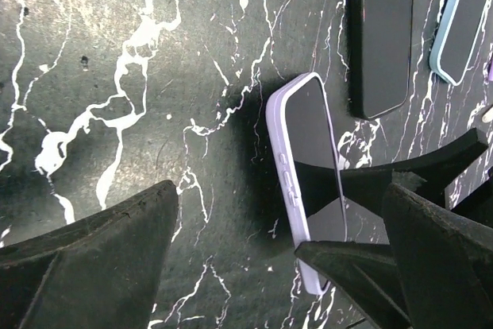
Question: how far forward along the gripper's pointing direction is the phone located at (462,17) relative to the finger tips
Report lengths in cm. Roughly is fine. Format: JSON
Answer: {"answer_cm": 27}

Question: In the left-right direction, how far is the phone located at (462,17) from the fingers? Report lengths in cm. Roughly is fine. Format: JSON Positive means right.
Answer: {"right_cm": 20}

